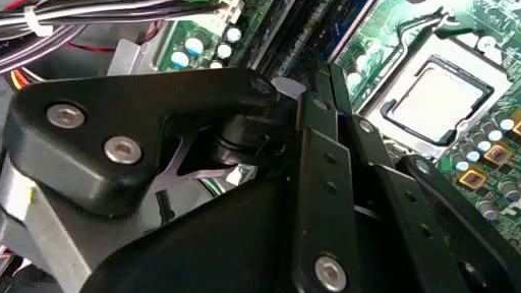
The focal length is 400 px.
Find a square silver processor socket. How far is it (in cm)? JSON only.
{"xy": [437, 94], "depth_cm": 18.2}
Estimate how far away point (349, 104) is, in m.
0.144
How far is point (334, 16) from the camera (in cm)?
16.9
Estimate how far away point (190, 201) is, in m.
0.247
